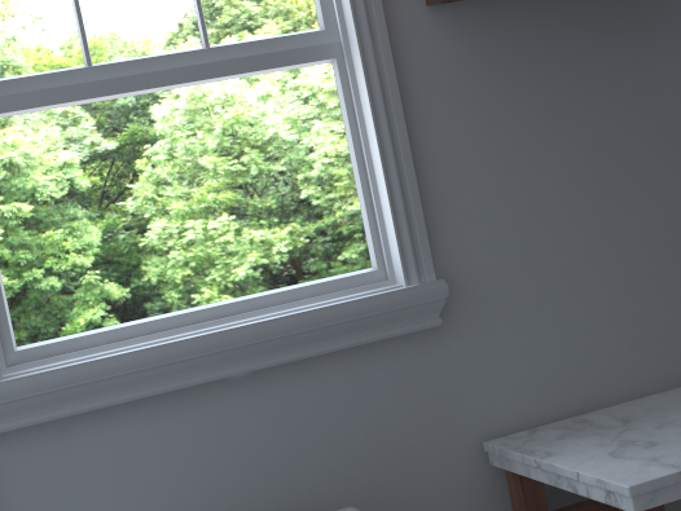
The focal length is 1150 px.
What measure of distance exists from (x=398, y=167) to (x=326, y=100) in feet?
41.4

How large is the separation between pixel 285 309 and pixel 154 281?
12202mm

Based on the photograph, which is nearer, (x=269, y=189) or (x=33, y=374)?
(x=33, y=374)

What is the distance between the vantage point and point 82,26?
2.30m

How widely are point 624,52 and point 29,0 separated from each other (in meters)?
13.3

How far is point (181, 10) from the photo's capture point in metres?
15.0

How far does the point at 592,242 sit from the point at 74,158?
41.2 feet

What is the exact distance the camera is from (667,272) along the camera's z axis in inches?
106

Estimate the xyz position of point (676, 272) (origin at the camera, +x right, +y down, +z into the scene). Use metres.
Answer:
(0.77, 0.04, 2.69)

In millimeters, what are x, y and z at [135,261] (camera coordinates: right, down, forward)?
(-2593, 82, 14377)

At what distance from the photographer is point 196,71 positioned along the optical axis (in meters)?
2.35

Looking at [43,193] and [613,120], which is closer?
[613,120]

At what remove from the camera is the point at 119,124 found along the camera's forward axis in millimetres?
14616

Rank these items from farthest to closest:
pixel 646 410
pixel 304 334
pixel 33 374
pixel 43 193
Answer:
pixel 43 193, pixel 646 410, pixel 304 334, pixel 33 374

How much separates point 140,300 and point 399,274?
40.0 feet

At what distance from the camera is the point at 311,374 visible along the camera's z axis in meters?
2.38

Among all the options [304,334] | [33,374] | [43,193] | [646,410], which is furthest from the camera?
[43,193]

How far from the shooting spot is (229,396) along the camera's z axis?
91.4 inches

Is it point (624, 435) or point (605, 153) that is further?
point (605, 153)

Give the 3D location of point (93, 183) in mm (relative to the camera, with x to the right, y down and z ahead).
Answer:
(-3140, -923, 14454)

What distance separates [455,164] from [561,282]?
363 mm

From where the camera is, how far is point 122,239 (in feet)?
47.2

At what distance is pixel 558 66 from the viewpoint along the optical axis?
2.59 m
